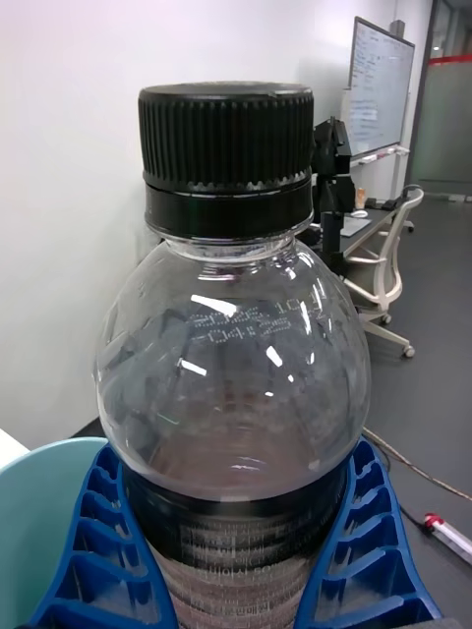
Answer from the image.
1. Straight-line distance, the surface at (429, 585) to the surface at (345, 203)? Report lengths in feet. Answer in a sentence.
Measured point to point, the surface at (429, 585) and the surface at (345, 203) are 4.0 ft apart.
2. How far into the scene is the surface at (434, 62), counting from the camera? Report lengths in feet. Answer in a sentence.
The camera is separated from the surface at (434, 62) by 17.5 ft.
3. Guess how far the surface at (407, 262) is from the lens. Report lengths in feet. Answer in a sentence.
The distance from the camera to the surface at (407, 262) is 11.9 ft.
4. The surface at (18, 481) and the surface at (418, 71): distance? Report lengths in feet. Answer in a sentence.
The distance from the surface at (18, 481) to the surface at (418, 71) is 21.5 ft.
